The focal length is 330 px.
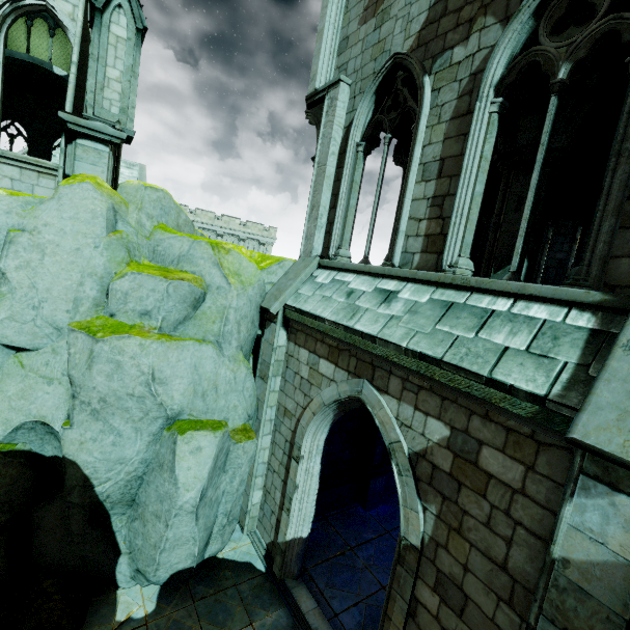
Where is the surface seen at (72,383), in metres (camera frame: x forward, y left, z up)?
(6.21, 4.51, -1.27)

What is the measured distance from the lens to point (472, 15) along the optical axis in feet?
18.2

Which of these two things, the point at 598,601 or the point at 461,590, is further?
the point at 461,590

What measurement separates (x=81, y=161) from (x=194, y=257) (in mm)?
3122

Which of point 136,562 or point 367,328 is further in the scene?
point 136,562

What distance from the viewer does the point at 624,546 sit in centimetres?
289

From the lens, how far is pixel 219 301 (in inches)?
287

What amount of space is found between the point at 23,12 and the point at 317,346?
42.6 feet

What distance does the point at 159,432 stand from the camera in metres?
6.41

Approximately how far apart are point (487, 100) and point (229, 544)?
11.1m

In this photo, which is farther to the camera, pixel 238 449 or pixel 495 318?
pixel 238 449

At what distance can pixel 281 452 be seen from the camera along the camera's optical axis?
8256mm

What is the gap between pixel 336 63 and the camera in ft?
28.4

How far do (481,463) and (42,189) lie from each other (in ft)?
44.7

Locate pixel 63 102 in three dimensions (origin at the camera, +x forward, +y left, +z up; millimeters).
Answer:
(22192, 16848, 14296)

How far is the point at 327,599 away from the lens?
748cm

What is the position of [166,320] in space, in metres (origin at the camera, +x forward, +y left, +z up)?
(6.64, 2.96, -0.10)

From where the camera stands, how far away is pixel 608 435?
285cm

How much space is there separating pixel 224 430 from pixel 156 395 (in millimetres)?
1451

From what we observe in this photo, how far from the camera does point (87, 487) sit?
6412 millimetres

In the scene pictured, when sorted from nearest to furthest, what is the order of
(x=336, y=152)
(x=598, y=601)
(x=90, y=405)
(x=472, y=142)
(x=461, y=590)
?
(x=598, y=601) → (x=461, y=590) → (x=472, y=142) → (x=90, y=405) → (x=336, y=152)

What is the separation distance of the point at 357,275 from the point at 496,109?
12.0 ft

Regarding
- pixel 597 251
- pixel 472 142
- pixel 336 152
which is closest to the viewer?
pixel 597 251
